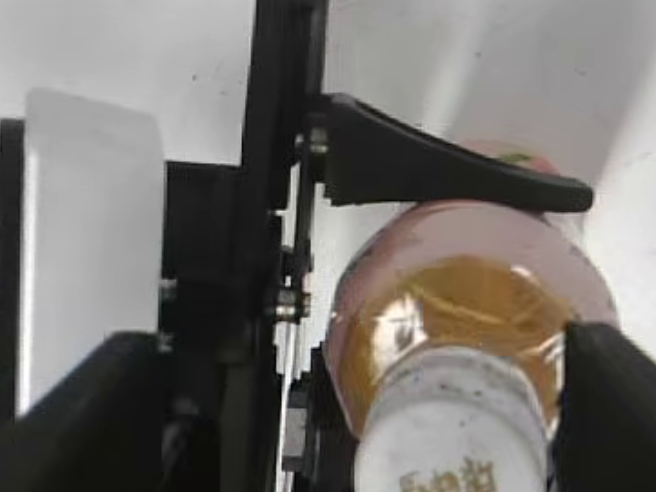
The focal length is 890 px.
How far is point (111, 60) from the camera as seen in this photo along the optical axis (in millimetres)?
375

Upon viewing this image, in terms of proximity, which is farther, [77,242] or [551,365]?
[551,365]

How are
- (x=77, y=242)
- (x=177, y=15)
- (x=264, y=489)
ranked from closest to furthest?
(x=77, y=242)
(x=264, y=489)
(x=177, y=15)

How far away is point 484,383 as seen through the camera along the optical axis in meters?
0.143

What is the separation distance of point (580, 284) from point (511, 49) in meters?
0.166

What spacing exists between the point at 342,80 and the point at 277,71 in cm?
13.2

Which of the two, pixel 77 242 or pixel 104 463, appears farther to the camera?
pixel 77 242

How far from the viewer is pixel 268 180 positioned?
0.715ft

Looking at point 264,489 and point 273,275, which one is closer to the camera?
point 273,275

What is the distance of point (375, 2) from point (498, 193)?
0.467ft

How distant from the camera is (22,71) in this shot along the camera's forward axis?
0.387 meters

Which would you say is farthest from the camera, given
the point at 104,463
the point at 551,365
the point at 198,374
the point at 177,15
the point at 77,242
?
the point at 177,15

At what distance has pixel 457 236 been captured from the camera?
18.7 centimetres

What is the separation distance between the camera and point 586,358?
0.346 ft

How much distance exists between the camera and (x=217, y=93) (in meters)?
0.366

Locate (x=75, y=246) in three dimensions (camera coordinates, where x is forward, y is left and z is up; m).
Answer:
(0.150, 0.042, 0.000)

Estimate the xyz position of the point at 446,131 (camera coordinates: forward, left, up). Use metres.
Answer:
(0.345, -0.046, 0.045)

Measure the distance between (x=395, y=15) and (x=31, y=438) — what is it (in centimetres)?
27.7

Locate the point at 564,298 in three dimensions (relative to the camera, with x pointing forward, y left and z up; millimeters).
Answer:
(180, -48, -11)

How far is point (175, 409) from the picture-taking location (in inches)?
9.04

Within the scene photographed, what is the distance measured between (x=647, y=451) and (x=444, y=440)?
0.169 ft

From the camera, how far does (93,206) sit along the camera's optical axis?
0.150 m
